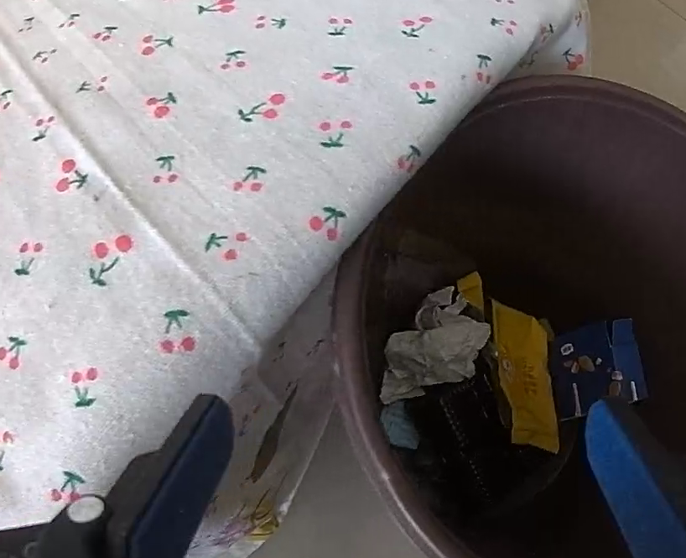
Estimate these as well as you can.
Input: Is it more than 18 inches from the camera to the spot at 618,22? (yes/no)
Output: Yes.
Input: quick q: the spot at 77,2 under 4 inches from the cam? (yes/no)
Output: No.
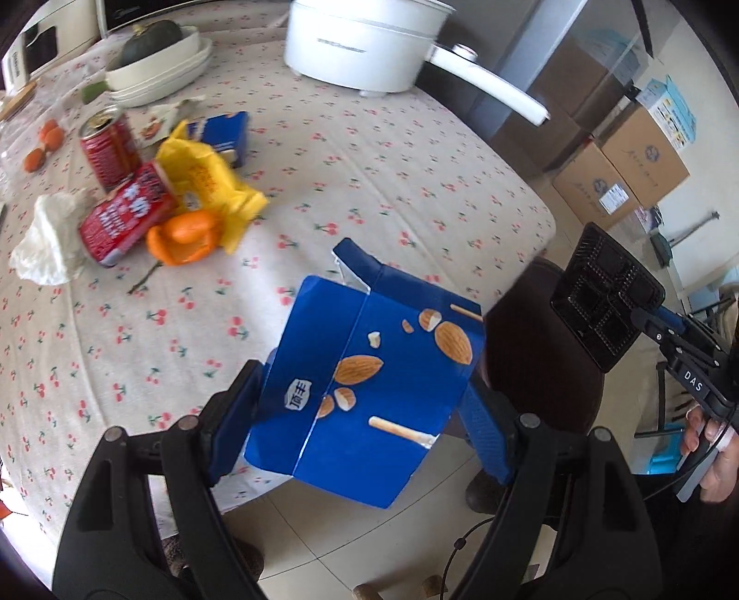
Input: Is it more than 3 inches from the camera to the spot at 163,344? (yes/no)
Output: Yes.
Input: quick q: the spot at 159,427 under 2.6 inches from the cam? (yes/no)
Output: No.
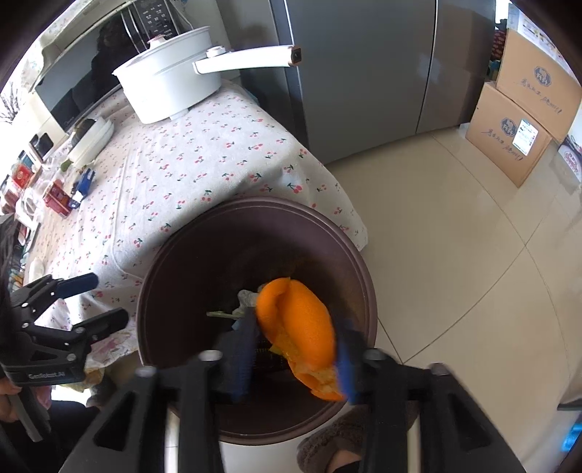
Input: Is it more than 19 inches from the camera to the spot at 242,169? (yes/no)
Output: No.
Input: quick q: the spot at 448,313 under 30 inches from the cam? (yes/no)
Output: Yes.
